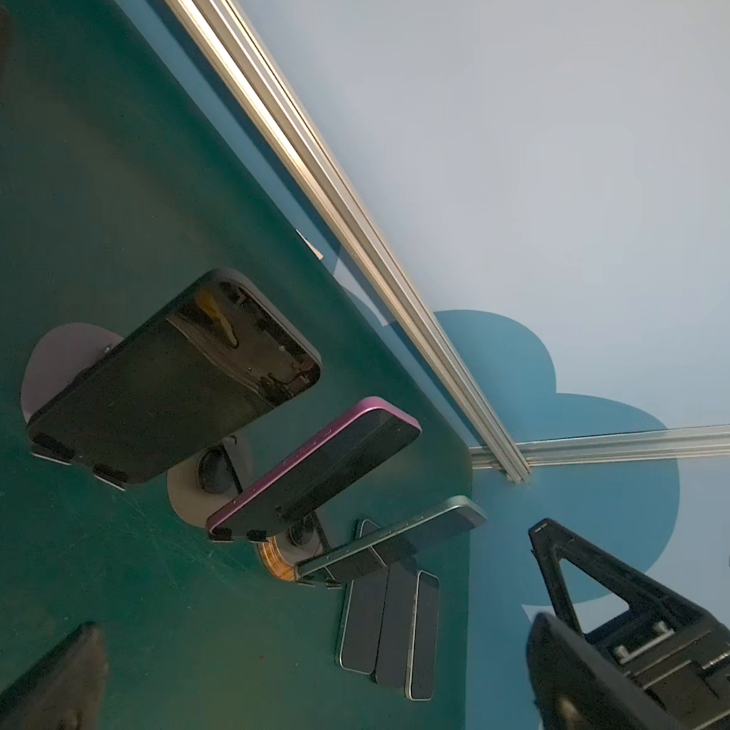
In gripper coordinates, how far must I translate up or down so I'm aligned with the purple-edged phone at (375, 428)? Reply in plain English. The up/down offset of the purple-edged phone at (375, 428) from the tool axis, in gripper coordinates, is 3.7 cm down.
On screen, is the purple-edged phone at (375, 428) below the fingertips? No.
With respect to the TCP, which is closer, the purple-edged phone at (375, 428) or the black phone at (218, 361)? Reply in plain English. Among the purple-edged phone at (375, 428) and the black phone at (218, 361), the end effector's fingertips are closer to the black phone.
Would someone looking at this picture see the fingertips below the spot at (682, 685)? No.
